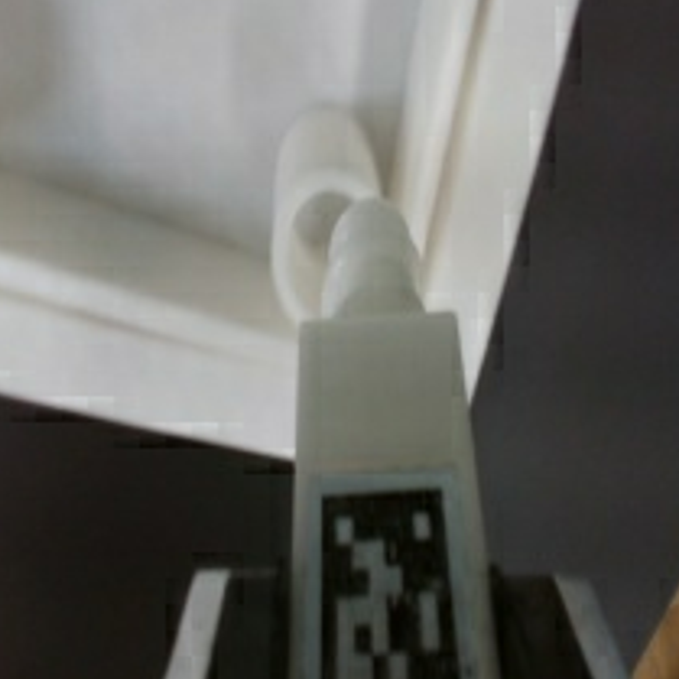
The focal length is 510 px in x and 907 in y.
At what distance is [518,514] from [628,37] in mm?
118

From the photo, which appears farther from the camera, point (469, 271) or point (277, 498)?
point (277, 498)

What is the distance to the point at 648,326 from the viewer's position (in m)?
0.194

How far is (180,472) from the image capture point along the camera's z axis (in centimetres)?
20.6

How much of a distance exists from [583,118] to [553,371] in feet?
0.193

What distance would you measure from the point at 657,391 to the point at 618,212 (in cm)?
5.6

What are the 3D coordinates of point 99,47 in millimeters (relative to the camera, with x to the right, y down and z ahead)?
(-68, -47, 149)

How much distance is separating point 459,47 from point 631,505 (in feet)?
0.537

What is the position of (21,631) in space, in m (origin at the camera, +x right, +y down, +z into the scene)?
(-0.142, 0.073, 0.232)

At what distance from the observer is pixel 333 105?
0.158 meters

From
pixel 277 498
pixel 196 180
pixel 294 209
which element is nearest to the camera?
pixel 294 209

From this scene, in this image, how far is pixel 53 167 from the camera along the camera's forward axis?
159 mm

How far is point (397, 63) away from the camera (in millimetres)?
155

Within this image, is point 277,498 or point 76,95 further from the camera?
point 277,498

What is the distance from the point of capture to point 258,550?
0.736ft

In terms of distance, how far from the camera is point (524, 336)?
19.3 cm

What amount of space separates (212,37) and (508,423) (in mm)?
138

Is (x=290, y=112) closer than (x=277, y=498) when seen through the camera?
Yes

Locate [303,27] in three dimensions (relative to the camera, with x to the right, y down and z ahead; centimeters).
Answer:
(-1.0, -5.1, 15.0)

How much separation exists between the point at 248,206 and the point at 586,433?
0.146 meters

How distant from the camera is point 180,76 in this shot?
15.3cm

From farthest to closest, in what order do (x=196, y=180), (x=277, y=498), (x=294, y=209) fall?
1. (x=277, y=498)
2. (x=196, y=180)
3. (x=294, y=209)

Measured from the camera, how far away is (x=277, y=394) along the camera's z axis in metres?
0.164
